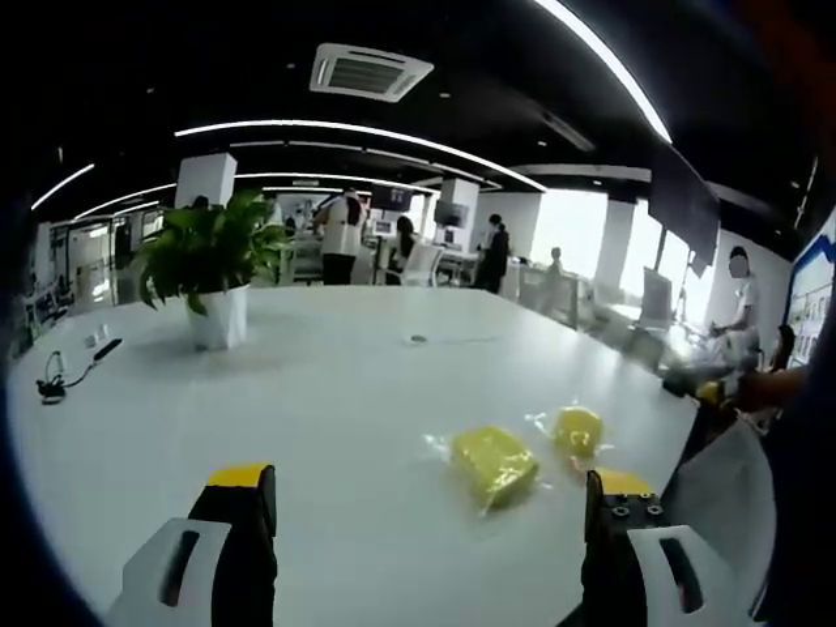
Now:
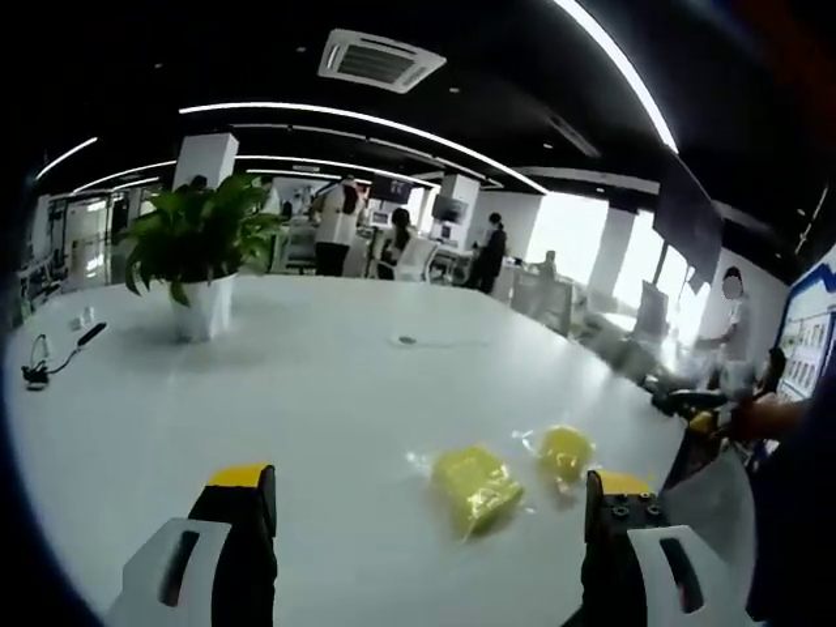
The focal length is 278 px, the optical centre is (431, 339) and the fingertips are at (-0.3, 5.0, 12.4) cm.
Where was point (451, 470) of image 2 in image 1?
[468, 449]
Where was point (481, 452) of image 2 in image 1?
[496, 432]
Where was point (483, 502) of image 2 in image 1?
[501, 478]
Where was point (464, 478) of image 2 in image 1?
[481, 456]
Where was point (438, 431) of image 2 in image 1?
[452, 420]
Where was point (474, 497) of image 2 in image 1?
[492, 473]
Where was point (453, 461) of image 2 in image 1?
[470, 441]
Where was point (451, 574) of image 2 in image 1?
[472, 547]
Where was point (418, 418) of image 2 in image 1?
[433, 407]
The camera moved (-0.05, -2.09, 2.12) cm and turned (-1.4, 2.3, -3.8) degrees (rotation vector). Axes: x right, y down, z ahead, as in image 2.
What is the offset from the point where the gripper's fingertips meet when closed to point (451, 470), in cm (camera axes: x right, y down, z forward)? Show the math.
In image 1: (468, 449)
Lens distortion: too large to triangulate
Depth by eye ≈ 26.9 cm
Right of the camera ≈ 2.1 cm
Down from the camera ≈ 13.8 cm
Offset = (right, down, depth) − fingertips = (2.1, 13.8, 26.9) − (-0.3, 5.0, 12.4) = (2.4, 8.8, 14.5) cm
Between the fingers? no
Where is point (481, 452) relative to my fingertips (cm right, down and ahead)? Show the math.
In image 1: (496, 432)
Lens distortion: too large to triangulate
Depth by eye ≈ 29.5 cm
Right of the camera ≈ 5.7 cm
Down from the camera ≈ 12.9 cm
Offset = (right, down, depth) − fingertips = (5.7, 12.9, 29.5) − (-0.3, 5.0, 12.4) = (6.0, 7.9, 17.1) cm
Between the fingers? no
